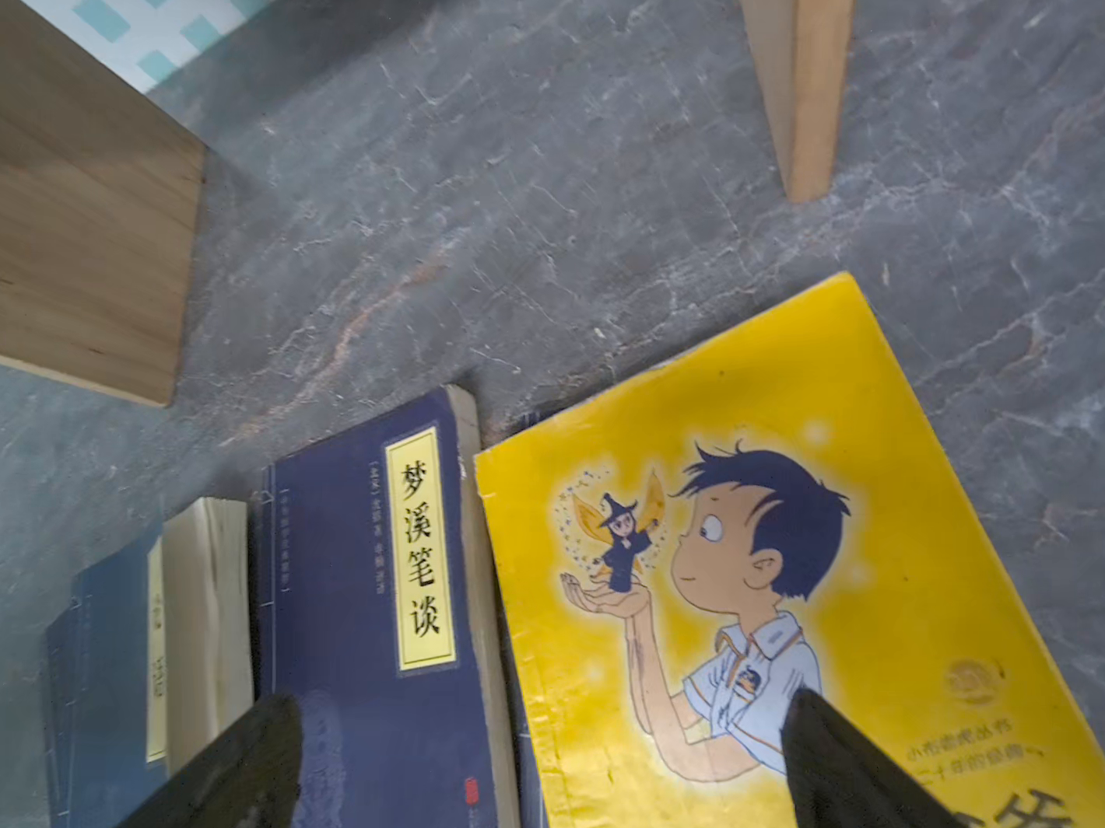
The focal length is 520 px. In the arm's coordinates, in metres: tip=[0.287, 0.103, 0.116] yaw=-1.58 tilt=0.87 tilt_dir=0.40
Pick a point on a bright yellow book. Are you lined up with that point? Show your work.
Bright yellow book: at (743, 546)
Going straight down, the gripper lands at: (639, 678)
Gap right in the picture ≈ 0.035 m
Gap up in the picture ≈ 0.036 m
Picture right, in the arm's axes = (cos(yaw), sin(yaw)) = (cos(-1.58), sin(-1.58)) = (-0.009, -1.000)
Picture up, in the arm's axes = (-sin(yaw), cos(yaw)) = (1.000, -0.009)
Move = gap right × picture right + gap up × picture up = 0.035 × (-0.009, -1.000) + 0.036 × (1.000, -0.009) = (0.036, -0.035) m
Target = tip + move = (0.287, 0.103) + (0.036, -0.035) = (0.323, 0.068) m
Length of the move = √(0.036² + (-0.035)²) = 0.050 m
Lined up (within 0.02 m)? 0.050 ≥ 0.02, so no
